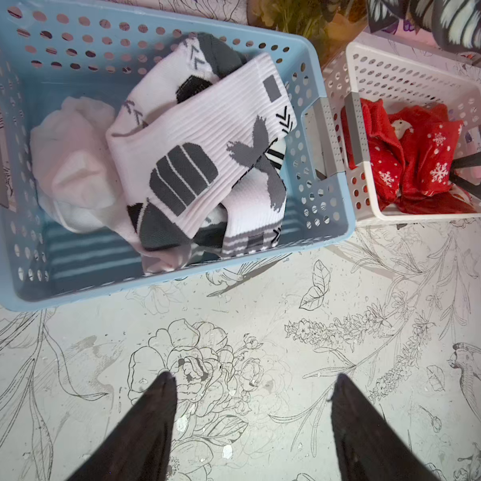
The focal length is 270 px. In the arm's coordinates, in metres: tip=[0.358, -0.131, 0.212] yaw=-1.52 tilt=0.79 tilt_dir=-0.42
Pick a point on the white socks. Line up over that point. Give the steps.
White socks: at (195, 166)
Going straight down, the gripper lands at: (174, 331)
Gap right in the picture ≈ -0.001 m
Gap up in the picture ≈ 0.132 m
Picture right, in the arm's axes = (cos(yaw), sin(yaw)) = (cos(-1.52), sin(-1.52)) = (0.051, -0.999)
Picture up, in the arm's axes = (-sin(yaw), cos(yaw)) = (0.999, 0.051)
Move = gap right × picture right + gap up × picture up = -0.001 × (0.051, -0.999) + 0.132 × (0.999, 0.051) = (0.132, 0.008) m
New position = tip + move = (0.358, -0.131) + (0.132, 0.008) = (0.490, -0.123) m
Distance to move = √(0.132² + 0.008²) = 0.132 m
Lined up before the move (within 0.02 m)? 0.132 ≥ 0.02, so no
